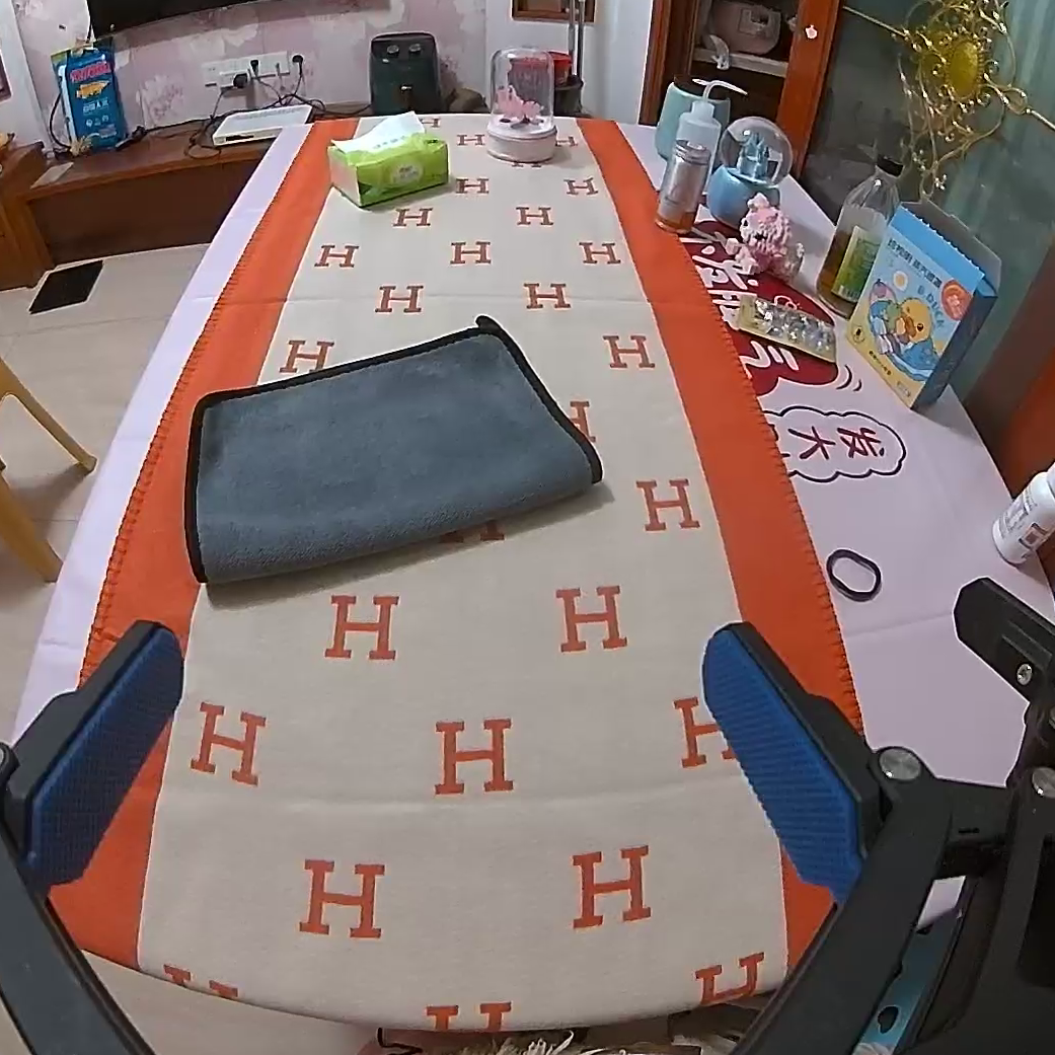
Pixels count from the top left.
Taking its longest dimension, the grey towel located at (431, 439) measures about 29 cm.
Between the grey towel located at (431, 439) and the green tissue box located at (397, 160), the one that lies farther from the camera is the green tissue box.
